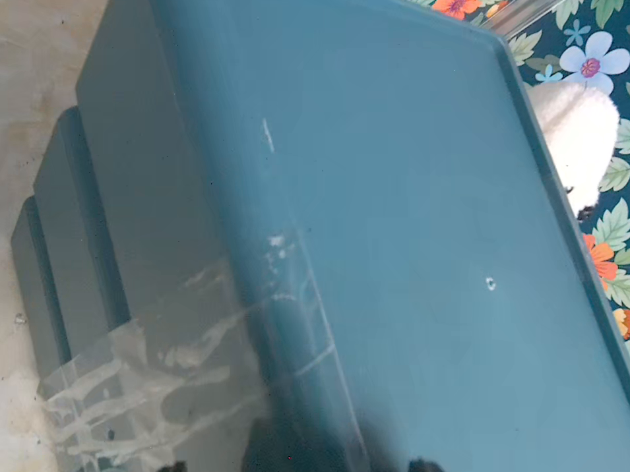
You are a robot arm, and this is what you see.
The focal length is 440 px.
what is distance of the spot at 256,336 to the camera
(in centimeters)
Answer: Approximately 9.2 centimeters.
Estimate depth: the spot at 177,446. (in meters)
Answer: 0.117 meters from the camera.
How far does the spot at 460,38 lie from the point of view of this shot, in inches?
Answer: It's 8.3 inches away.
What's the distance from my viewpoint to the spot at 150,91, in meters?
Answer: That's 0.111 meters.
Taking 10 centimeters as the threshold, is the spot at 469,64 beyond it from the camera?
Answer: yes
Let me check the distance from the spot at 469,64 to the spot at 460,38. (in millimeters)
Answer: I get 14 millimeters.
